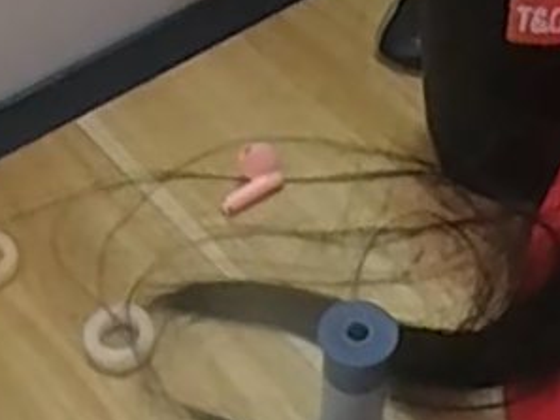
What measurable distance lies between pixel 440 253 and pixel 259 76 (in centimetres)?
11.4

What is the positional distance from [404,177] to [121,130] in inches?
4.44

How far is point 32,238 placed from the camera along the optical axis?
39.5cm

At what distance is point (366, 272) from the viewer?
1.270ft

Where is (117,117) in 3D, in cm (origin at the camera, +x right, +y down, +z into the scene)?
(-6.5, -3.7, 44.2)

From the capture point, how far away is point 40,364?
14.23 inches

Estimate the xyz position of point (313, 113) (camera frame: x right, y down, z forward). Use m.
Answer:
(0.013, -0.038, 0.440)

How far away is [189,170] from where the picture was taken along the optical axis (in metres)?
0.419

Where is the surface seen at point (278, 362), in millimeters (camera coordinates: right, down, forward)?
(-1, 50, 359)

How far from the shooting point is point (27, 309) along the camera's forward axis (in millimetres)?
375

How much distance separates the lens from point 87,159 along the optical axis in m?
0.426

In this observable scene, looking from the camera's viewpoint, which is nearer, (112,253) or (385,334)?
(385,334)

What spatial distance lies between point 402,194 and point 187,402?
117 mm

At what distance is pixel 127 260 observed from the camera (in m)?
0.389

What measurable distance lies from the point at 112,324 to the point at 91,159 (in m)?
0.086

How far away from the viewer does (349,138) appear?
1.413ft

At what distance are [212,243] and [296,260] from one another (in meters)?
0.032

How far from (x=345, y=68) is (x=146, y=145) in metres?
0.091

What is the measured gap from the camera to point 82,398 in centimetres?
35.4
